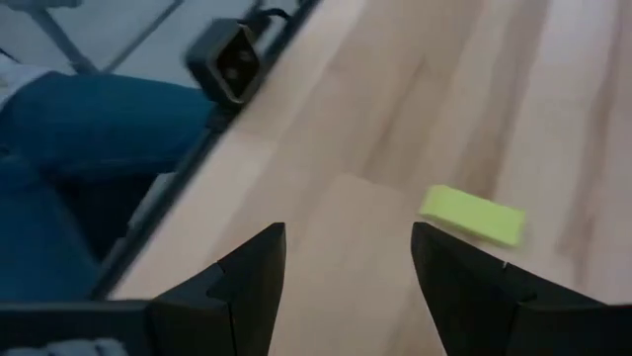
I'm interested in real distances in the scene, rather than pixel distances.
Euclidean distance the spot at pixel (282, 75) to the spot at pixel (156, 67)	1687 millimeters
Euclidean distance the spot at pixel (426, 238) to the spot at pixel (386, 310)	86 millimeters
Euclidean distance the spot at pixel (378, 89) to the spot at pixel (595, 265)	161 millimeters
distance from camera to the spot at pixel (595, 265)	154 millimeters
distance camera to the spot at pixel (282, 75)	259 millimeters
